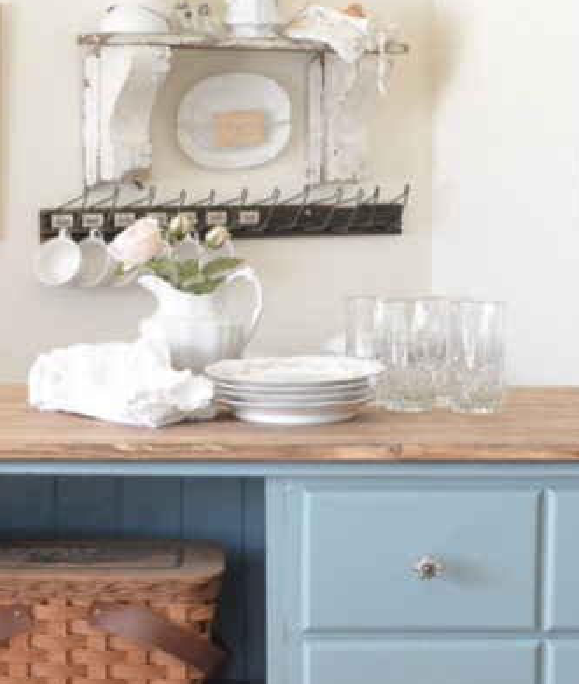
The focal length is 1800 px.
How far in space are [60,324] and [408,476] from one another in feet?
6.00

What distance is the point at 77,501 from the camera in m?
2.72

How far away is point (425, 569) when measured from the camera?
2.33 metres

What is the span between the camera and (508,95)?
13.6ft

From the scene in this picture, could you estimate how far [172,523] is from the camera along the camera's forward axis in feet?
8.95

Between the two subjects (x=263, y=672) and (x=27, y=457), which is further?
(x=263, y=672)

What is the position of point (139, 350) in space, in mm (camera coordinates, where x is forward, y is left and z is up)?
(2510, 209, -12)

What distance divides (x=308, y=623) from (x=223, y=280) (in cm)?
54

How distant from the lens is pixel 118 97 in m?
3.91

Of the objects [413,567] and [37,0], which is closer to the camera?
[413,567]

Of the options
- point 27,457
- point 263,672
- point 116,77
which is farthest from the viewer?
point 116,77

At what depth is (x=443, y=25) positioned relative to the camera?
436 cm

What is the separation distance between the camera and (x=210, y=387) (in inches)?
95.8

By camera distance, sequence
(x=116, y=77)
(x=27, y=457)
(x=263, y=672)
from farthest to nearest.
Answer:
(x=116, y=77) → (x=263, y=672) → (x=27, y=457)

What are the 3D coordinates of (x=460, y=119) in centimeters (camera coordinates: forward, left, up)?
(431, -41, 53)

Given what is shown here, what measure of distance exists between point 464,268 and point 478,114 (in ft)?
1.21

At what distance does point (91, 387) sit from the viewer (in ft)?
8.13

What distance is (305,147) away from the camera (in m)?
4.26

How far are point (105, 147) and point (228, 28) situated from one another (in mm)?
393

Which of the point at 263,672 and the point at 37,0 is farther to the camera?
the point at 37,0

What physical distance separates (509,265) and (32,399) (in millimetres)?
1863

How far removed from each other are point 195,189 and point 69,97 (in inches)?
14.5

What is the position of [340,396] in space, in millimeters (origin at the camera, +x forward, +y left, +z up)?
(2430, -69, -73)
